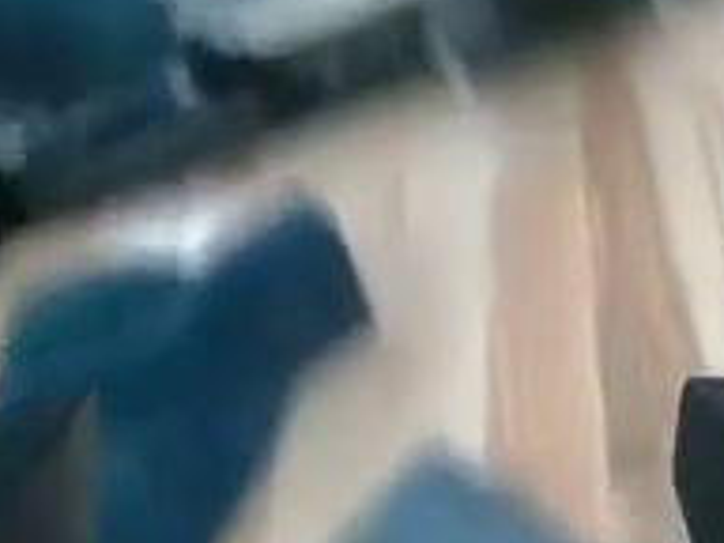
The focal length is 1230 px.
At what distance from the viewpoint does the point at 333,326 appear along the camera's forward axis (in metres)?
0.514

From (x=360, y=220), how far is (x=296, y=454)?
5.52 inches

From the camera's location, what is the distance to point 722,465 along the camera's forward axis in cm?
10.0

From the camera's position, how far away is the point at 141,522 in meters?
0.454

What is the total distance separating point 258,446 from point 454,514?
14.6cm

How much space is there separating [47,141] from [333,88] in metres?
0.223

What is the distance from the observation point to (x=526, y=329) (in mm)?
479

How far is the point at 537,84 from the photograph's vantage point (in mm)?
602

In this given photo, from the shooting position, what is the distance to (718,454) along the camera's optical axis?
0.331 ft

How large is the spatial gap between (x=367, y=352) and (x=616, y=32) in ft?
0.696

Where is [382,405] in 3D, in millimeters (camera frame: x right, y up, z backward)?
(7, -52, -486)

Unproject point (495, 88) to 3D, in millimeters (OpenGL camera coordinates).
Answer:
(66, 91, -616)

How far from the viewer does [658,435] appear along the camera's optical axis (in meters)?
0.413

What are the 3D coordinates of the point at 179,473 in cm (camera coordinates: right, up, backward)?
(-7.0, -7.6, -46.9)

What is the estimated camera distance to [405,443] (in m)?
0.466

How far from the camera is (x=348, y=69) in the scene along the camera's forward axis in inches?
26.17
